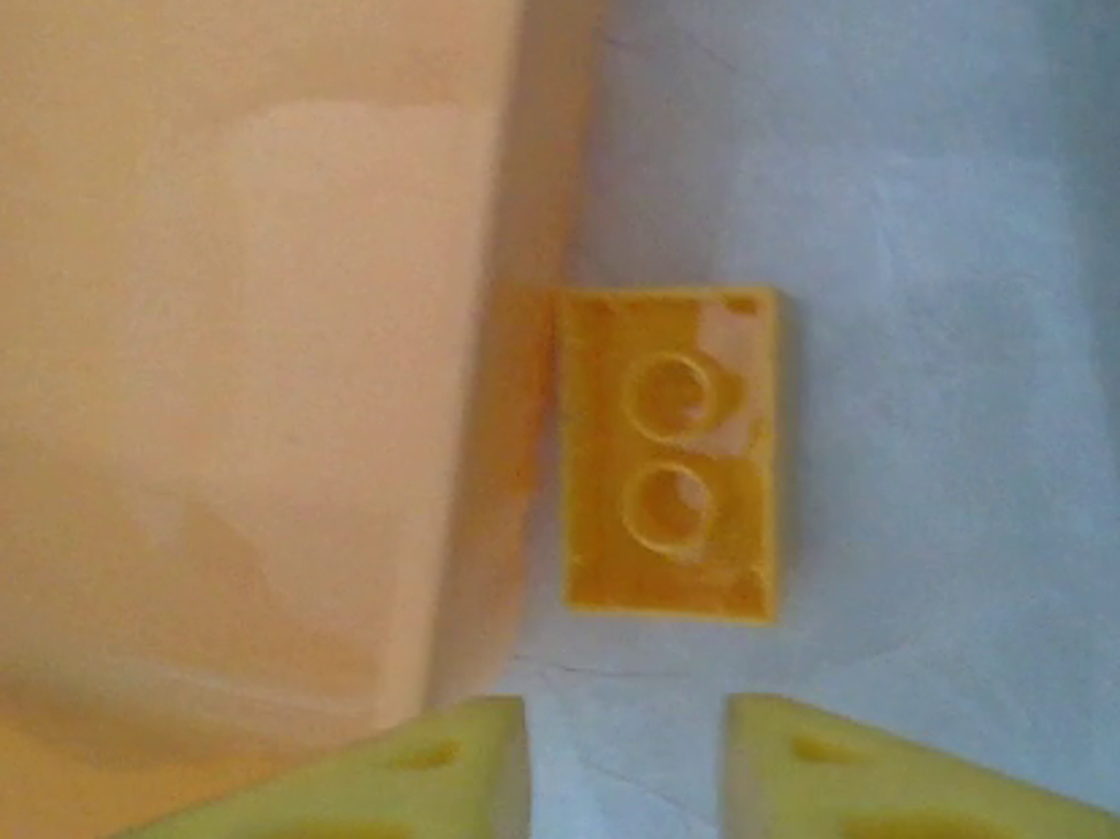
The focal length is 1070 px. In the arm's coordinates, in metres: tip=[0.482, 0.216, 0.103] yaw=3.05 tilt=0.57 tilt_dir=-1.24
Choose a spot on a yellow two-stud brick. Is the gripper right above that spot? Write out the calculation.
Yellow two-stud brick: pixel (674, 450)
Spot straight below the gripper: (745, 604)
Offset right in the picture ≈ -0.010 m
Offset up in the picture ≈ 0.024 m
Picture right, in the arm's axes = (cos(yaw), sin(yaw)) = (cos(3.05), sin(3.05)) = (-0.996, 0.091)
Picture up, in the arm's axes = (-sin(yaw), cos(yaw)) = (-0.091, -0.996)
Move = offset right × picture right + offset up × picture up = -0.010 × (-0.996, 0.091) + 0.024 × (-0.091, -0.996) = (0.008, -0.025) m
New position = tip + move = (0.482, 0.216) + (0.008, -0.025) = (0.490, 0.191) m
Length of the move = √(0.008² + (-0.025)²) = 0.026 m
Lined up (within 0.02 m)? 0.026 ≥ 0.02, so no
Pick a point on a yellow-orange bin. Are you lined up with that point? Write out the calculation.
Yellow-orange bin: pixel (160, 239)
Spot straight below the gripper: (745, 604)
Offset right in the picture ≈ -0.112 m
Offset up in the picture ≈ 0.064 m
Picture right, in the arm's axes = (cos(yaw), sin(yaw)) = (cos(3.05), sin(3.05)) = (-0.996, 0.091)
Picture up, in the arm's axes = (-sin(yaw), cos(yaw)) = (-0.091, -0.996)
Move = offset right × picture right + offset up × picture up = -0.112 × (-0.996, 0.091) + 0.064 × (-0.091, -0.996) = (0.106, -0.074) m
New position = tip + move = (0.482, 0.216) + (0.106, -0.074) = (0.588, 0.142) m
Length of the move = √(0.106² + (-0.074)²) = 0.129 m
Lined up (within 0.02 m)? 0.129 ≥ 0.02, so no
